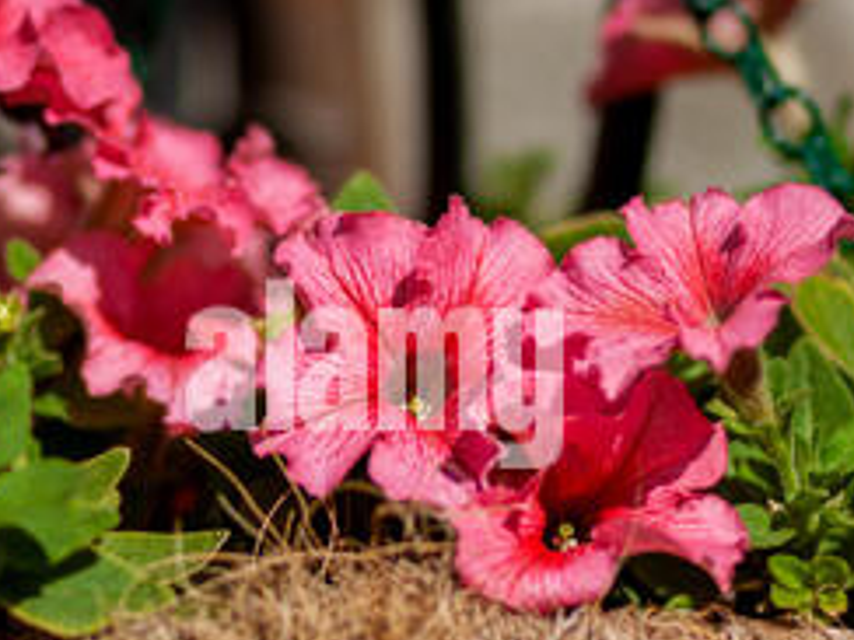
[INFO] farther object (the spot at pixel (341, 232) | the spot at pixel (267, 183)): the spot at pixel (267, 183)
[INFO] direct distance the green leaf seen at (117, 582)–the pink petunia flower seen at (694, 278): 15.1 cm
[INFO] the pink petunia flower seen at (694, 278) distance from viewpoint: 51.8 cm
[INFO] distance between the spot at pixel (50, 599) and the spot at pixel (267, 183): 16.2 cm
